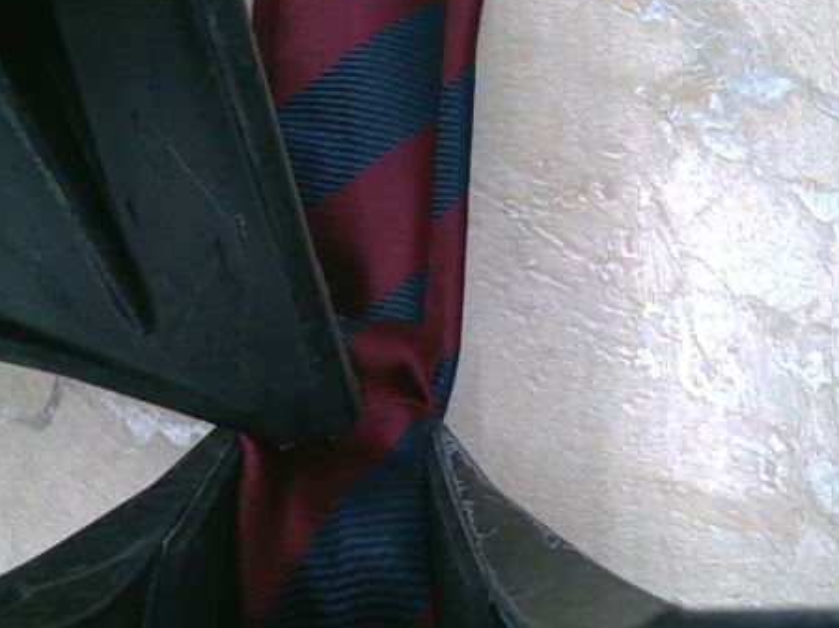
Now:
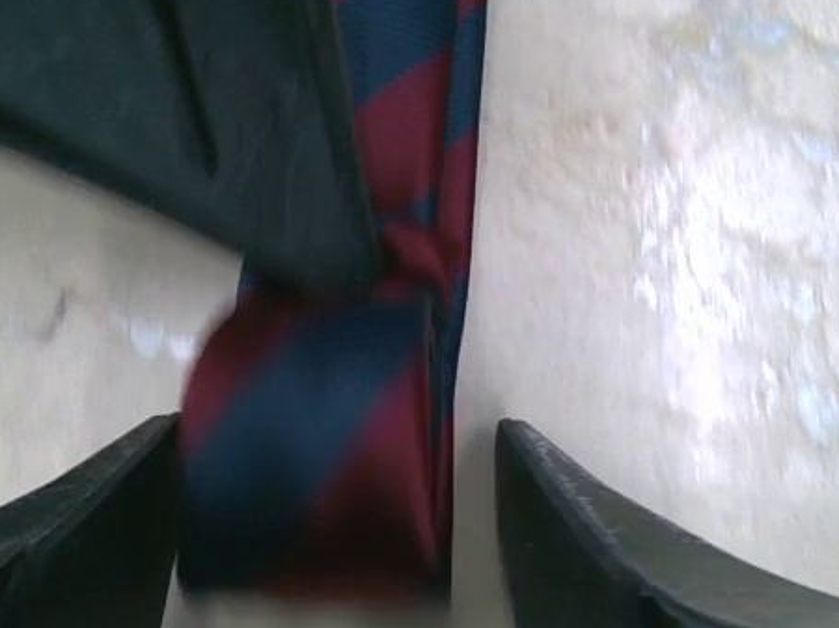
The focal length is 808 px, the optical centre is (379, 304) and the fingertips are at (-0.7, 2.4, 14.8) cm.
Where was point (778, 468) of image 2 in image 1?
[789, 543]
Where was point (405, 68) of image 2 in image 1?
[387, 144]
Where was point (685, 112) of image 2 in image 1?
[685, 173]
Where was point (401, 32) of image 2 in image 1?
[388, 103]
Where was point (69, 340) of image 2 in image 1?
[64, 426]
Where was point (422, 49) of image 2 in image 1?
[410, 120]
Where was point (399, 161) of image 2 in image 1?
[381, 245]
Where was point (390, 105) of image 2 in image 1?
[372, 185]
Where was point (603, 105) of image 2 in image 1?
[599, 169]
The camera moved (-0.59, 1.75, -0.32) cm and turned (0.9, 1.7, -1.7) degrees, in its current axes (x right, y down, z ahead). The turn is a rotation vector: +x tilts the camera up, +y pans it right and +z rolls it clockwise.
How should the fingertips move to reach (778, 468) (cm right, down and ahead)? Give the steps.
Match in image 1: (789, 543)
Lens distortion: small
Without the rotation = (789, 543) rotated by (-0.9, -1.7, 1.7) degrees = (754, 565)
Parallax in y = 565 - 468 = 97 px
Pixels from centre = 565 - 304 = 261 px
Depth = (focal length * move down - pixels from centre * move ahead) / parallax = (808 * 1.75 - 261 * (-0.32)) / 97 = (1414 - (-83.52)) / 97 = 1497.52 / 97 = 15.4 cm
Right of the camera = (x - centre x) * depth / focal length = (778 - 379) * 15.4 / 808 = 7.6 cm
Down from the camera = (y - centre y) * depth / focal length = (468 - 304) * 15.4 / 808 = 3.1 cm
From the fingertips = (right, down, depth) - fingertips = (7.6, 3.1, 15.4) - (-0.7, 2.4, 14.8) = (8.3, 0.7, 0.6) cm
Between the fingers? no
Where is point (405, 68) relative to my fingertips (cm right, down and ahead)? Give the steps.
Match in image 1: (387, 144)
Lens distortion: small
Without the rotation = (387, 144) rotated by (-0.9, -1.7, 1.7) degrees = (368, 157)
Parallax in y = 157 - 68 = 89 px
Pixels from centre = 157 - 304 = -147 px
Depth = (focal length * move down - pixels from centre * move ahead) / parallax = (808 * 1.75 - (-147) * (-0.32)) / 89 = (1414 - 47.04) / 89 = 1366.96 / 89 = 15.4 cm
Right of the camera = (x - centre x) * depth / focal length = (405 - 379) * 15.4 / 808 = 0.5 cm
Down from the camera = (y - centre y) * depth / focal length = (68 - 304) * 15.4 / 808 = -4.5 cm
From the fingertips = (right, down, depth) - fingertips = (0.5, -4.5, 15.4) - (-0.7, 2.4, 14.8) = (1.2, -6.9, 0.6) cm
Between the fingers? no
